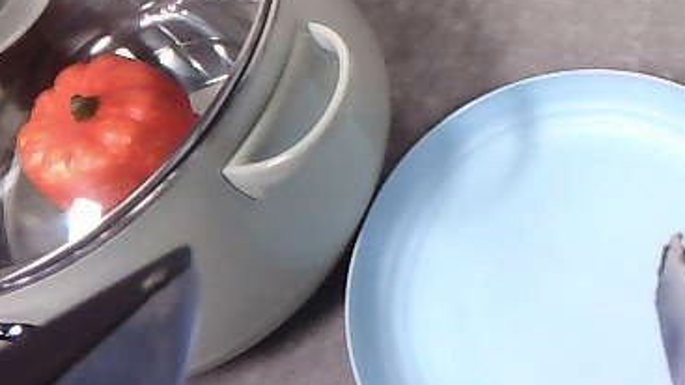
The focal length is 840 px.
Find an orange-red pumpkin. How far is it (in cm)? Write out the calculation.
Pixel: (103, 128)
Edge pixels: (38, 187), (162, 71)
Span in pixels = sqrt((162 - 38)^2 + (187 - 71)^2) = 170 px
Physical span ≈ 7.5 cm
Distance from the camera = focal length * physical span / span in pixels = 840 * 7.5 / 170 = 37.1 cm
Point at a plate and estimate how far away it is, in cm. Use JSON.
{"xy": [564, 296], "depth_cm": 36.8}
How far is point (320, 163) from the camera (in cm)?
35.3
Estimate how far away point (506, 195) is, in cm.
40.2
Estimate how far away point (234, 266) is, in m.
0.344
